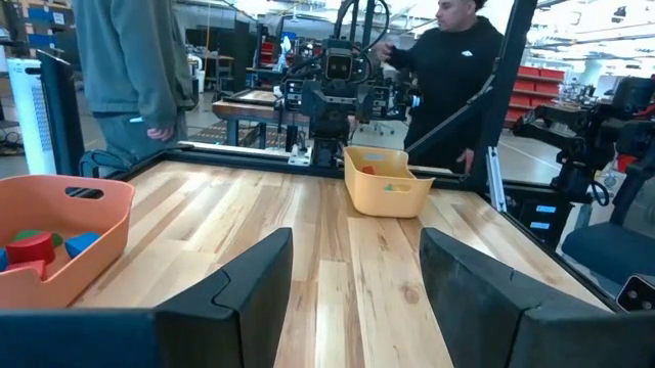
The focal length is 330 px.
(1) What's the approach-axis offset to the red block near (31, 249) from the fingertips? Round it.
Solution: Estimated 20 cm.
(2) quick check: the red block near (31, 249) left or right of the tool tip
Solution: left
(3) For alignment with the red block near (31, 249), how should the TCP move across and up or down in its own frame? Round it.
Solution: Shift 32 cm left and 12 cm down.
